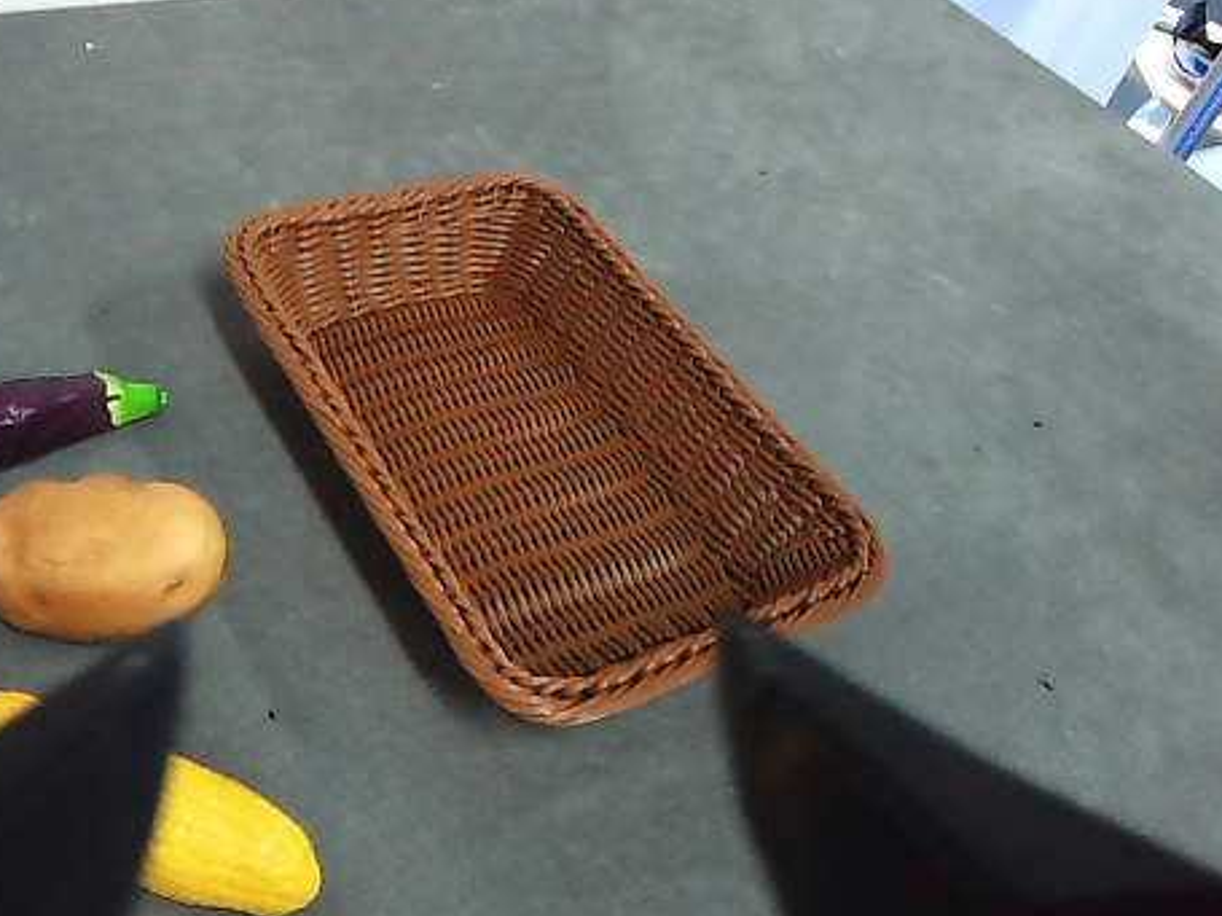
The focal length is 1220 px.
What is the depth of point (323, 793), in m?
0.45
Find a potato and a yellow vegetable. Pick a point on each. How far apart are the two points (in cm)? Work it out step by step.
Potato: pixel (95, 557), depth ≈ 43.6 cm
Yellow vegetable: pixel (226, 850), depth ≈ 39.0 cm
Difference in the image plane ≈ 10.4 cm
Depth difference = 43.6 - 39.0 = 4.6 cm
Straight-line distance = √(difference in the image plane² + depth difference²) = √(10.4² + 4.6²) = 11.4 cm
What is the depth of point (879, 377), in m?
0.69
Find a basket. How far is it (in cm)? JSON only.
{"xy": [584, 490], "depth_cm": 57.0}
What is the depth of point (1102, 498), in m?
0.65
